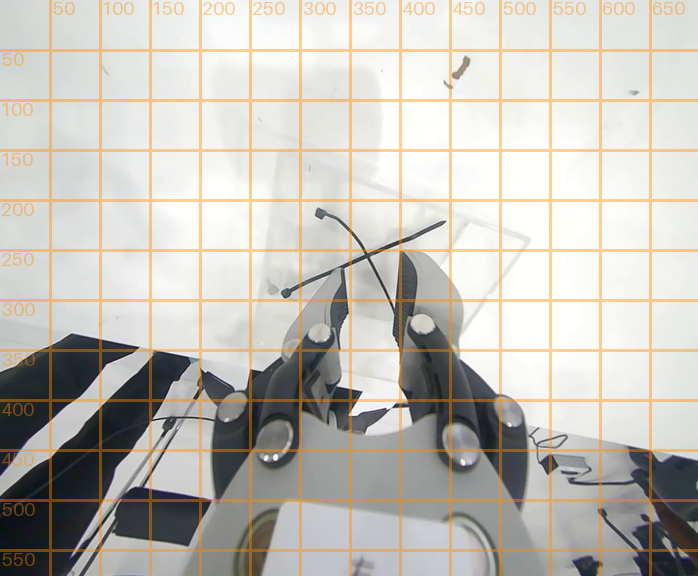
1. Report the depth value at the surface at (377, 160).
4.5 inches
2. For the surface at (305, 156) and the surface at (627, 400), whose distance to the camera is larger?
the surface at (627, 400)
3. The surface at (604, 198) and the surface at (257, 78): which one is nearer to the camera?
the surface at (257, 78)
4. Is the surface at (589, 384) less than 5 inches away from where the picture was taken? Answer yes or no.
no
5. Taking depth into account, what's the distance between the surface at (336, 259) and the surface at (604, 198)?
5.7 inches
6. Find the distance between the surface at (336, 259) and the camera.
5.4 inches
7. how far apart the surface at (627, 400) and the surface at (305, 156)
12.8 inches
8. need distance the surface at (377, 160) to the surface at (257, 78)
2.3 inches
